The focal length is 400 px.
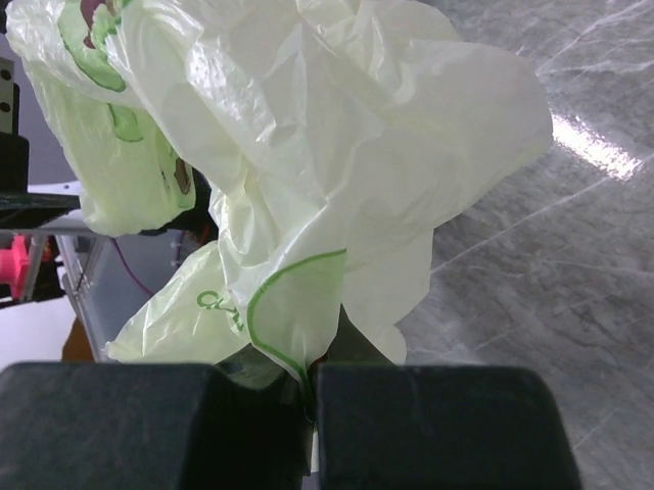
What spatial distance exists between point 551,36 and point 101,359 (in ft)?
3.216

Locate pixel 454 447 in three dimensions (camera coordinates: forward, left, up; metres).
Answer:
(0.030, -0.009, -0.015)

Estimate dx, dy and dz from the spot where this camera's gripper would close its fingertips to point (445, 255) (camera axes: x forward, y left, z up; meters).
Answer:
(0.215, -0.105, 0.007)

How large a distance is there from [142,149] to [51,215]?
8.1 cm

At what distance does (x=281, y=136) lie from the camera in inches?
3.74

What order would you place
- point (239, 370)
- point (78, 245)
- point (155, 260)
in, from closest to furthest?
point (239, 370)
point (155, 260)
point (78, 245)

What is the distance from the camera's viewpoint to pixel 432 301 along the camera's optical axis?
0.371m

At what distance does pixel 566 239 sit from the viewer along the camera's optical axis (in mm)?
300

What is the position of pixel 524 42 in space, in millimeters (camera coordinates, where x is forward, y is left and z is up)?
(327, -156, 165)

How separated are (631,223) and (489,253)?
0.328 ft

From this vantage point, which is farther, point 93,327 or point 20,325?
point 20,325

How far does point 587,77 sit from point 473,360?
9.45 inches

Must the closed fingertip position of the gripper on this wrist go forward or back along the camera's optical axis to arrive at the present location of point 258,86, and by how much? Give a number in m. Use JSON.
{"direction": "back", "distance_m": 0.052}

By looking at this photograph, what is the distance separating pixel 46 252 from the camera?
1327 mm

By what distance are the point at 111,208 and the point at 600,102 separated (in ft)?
1.105

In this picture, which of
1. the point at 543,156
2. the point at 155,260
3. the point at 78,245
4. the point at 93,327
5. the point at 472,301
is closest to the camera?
the point at 543,156

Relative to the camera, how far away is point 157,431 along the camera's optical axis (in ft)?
0.100

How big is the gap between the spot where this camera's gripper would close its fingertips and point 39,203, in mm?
178

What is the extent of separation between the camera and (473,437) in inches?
1.19

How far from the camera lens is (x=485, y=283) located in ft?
1.112

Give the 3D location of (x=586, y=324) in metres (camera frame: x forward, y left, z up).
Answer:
(0.290, -0.183, -0.059)

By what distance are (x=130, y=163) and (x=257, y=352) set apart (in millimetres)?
182

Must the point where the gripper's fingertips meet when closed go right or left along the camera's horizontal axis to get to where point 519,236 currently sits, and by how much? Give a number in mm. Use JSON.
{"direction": "right", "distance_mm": 155}

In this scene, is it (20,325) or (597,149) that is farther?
(20,325)

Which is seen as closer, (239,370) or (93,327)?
(239,370)

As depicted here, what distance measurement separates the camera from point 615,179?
0.282m

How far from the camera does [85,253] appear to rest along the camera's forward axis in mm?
996
